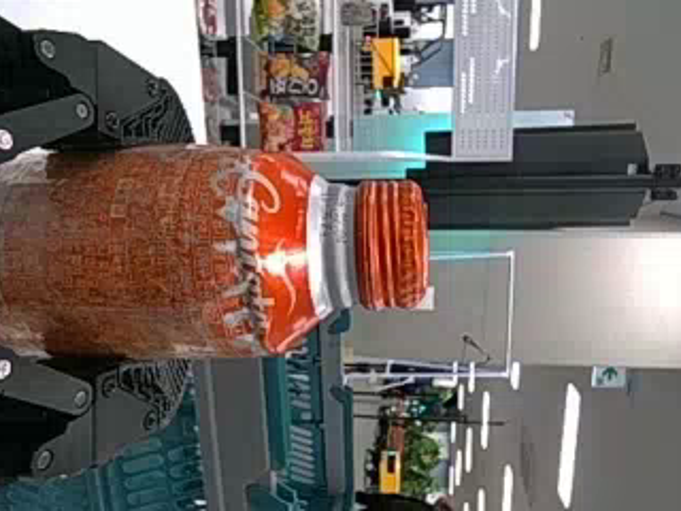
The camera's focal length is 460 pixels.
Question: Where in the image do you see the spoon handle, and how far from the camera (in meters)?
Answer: I can't find the spoon handle in this picture.

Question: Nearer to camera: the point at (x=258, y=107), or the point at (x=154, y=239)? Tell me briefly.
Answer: The nearer one is the point at (x=154, y=239).

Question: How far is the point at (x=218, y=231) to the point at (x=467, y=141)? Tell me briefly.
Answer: The distance is about 1.47 m.

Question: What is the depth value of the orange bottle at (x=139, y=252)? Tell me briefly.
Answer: 0.13 m.

